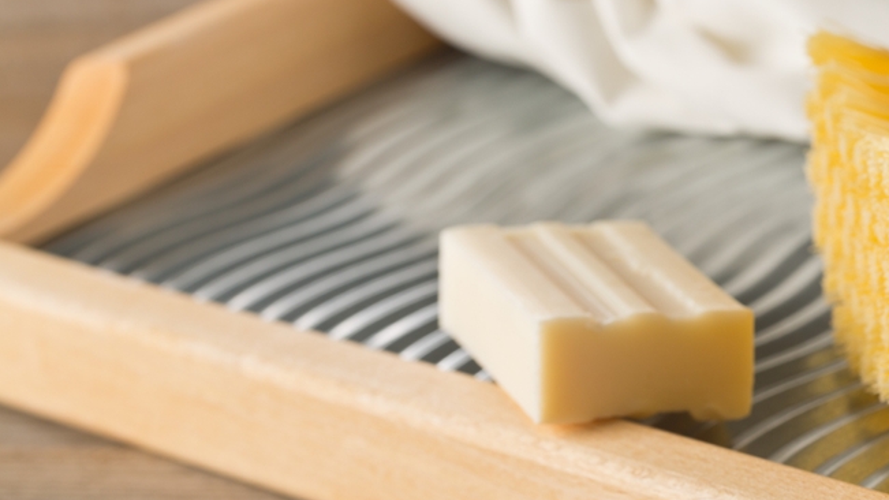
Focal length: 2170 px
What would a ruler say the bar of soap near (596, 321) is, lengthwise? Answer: approx. 8.7cm
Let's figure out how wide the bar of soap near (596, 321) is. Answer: approx. 5.6cm
